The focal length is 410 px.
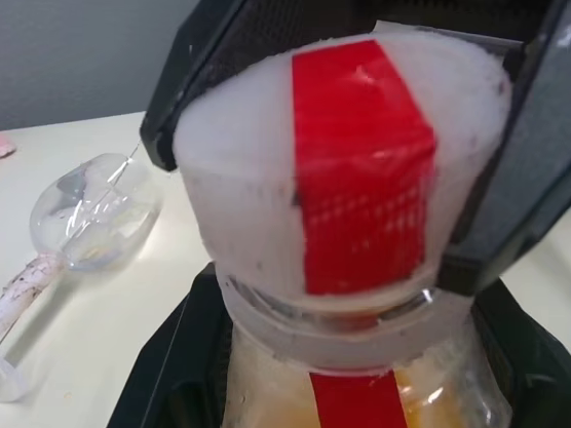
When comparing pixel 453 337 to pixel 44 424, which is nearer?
pixel 453 337

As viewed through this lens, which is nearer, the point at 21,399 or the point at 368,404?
the point at 368,404

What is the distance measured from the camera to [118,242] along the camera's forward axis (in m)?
0.312

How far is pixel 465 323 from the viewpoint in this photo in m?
0.064

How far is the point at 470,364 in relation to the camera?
0.062 m

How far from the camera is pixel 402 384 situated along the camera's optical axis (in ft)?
0.195

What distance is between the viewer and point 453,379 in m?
0.061

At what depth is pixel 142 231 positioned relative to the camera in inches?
12.84

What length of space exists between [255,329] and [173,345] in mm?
14

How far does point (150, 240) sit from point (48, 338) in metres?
0.096

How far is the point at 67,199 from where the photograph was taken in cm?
31.4

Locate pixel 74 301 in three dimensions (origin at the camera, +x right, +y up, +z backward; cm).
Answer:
(-14.4, -6.0, -27.8)

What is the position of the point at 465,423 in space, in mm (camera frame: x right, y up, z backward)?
(28, -32, -59)

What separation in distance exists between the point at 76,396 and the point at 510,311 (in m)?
0.228

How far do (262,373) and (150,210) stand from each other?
299 millimetres

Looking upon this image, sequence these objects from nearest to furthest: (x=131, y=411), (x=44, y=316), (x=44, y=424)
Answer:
(x=131, y=411) → (x=44, y=424) → (x=44, y=316)

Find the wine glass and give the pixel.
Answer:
(86, 220)

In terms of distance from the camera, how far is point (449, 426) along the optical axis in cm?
5.9
